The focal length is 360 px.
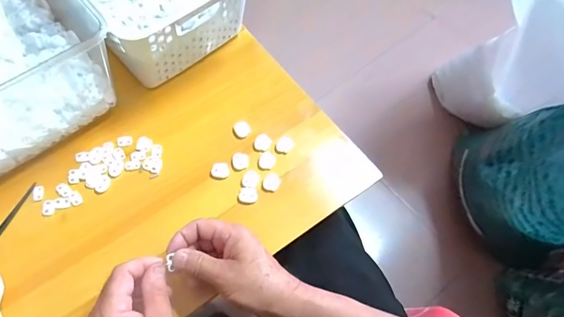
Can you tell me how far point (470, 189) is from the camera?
35.94 inches

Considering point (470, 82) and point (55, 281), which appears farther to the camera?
point (470, 82)

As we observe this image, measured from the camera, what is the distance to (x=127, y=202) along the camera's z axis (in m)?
0.426

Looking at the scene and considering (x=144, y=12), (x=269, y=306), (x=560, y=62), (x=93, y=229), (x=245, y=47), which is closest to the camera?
(x=269, y=306)

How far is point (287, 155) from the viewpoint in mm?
476

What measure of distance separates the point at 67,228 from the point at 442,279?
3.033 feet

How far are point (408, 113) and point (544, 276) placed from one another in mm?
563

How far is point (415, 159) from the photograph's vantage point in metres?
1.173

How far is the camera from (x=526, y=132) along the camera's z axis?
0.813m

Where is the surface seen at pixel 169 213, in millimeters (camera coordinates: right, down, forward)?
(-141, 68, 433)

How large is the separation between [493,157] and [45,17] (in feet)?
2.895

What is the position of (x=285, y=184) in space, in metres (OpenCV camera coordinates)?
(0.002, 0.034, 0.459)

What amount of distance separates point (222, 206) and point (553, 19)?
2.380 feet

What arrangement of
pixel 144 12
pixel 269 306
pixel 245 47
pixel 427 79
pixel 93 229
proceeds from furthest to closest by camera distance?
pixel 427 79 > pixel 245 47 > pixel 144 12 > pixel 93 229 > pixel 269 306

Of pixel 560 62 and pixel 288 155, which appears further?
pixel 560 62

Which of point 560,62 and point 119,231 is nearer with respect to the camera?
point 119,231

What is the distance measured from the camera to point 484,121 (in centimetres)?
102.3

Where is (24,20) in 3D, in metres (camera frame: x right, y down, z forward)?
(-0.356, -0.190, 0.471)

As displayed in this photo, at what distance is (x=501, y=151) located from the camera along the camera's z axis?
0.843 metres

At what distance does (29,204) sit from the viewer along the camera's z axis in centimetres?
40.2

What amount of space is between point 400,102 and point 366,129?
0.133 metres

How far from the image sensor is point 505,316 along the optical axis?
86.4 centimetres

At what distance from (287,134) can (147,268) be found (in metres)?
0.247
